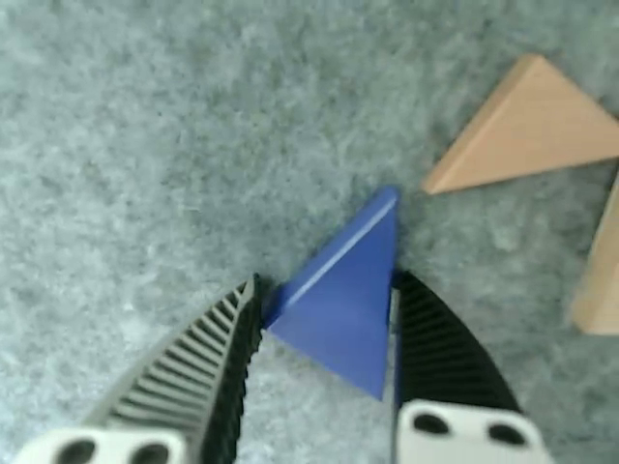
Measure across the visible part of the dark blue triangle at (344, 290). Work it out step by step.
Physical span ≈ 2.9 cm
Opposite edges: (282, 286), (390, 293)
Span in pixels = √((390 − 282)² + (293 − 286)²) = 108 px
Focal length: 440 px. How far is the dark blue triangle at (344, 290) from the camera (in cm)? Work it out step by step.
Depth = focal length × physical span / span in pixels = 440 × 2.9 / 108 = 11.8 cm
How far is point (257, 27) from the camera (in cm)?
9.4
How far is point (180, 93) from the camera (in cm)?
10.1
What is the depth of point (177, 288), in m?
0.13
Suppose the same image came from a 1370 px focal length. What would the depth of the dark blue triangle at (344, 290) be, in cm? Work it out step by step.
Depth = focal length × physical span / span in pixels = 1370 × 2.9 / 108 = 36.8 cm
